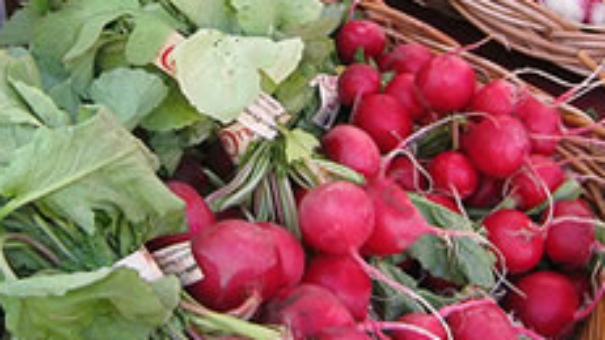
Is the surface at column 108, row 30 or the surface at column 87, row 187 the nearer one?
The surface at column 87, row 187.
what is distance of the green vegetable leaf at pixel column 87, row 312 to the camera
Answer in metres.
0.570 m.
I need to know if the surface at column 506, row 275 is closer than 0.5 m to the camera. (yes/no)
No.
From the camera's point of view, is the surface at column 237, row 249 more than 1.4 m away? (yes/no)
No.
